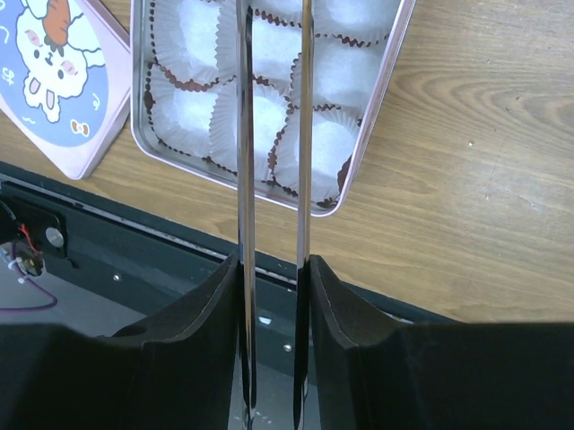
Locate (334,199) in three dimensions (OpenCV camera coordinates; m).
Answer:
(0.034, -0.013, 0.267)

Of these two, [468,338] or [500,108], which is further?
[500,108]

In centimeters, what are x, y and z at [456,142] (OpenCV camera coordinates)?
(12.4, -5.5, 26.0)

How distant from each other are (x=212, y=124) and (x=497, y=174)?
0.225 metres

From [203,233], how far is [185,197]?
1.74 inches

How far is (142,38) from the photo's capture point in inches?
10.48

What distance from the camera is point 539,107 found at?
0.233 metres

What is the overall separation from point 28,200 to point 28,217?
0.024 m

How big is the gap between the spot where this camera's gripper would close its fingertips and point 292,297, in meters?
0.236

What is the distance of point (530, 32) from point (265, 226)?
0.253 metres

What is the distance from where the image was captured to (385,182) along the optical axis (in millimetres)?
290

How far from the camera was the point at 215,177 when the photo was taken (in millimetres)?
302

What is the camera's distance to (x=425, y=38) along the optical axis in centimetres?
24.0

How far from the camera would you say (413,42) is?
0.244 m

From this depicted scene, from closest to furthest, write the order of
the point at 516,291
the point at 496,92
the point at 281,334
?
the point at 496,92 < the point at 516,291 < the point at 281,334

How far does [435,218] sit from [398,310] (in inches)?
4.07

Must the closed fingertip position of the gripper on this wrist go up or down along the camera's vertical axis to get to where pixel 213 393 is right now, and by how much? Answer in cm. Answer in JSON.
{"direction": "down", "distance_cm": 2.7}

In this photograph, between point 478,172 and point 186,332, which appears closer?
point 186,332

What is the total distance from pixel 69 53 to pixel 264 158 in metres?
0.224

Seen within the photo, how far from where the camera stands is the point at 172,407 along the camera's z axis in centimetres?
6.4

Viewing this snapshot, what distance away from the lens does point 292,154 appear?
28.3 centimetres

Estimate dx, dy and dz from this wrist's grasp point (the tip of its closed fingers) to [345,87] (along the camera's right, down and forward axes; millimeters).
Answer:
(45, -110, 95)

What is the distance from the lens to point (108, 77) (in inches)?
12.96

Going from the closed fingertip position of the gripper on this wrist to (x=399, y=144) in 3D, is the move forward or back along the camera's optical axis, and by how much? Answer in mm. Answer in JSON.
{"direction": "forward", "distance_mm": 125}

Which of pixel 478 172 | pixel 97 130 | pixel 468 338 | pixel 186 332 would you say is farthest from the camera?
pixel 97 130

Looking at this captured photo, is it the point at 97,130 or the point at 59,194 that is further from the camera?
the point at 59,194

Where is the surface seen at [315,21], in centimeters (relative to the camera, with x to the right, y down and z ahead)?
(1.7, -13.2, 23.6)
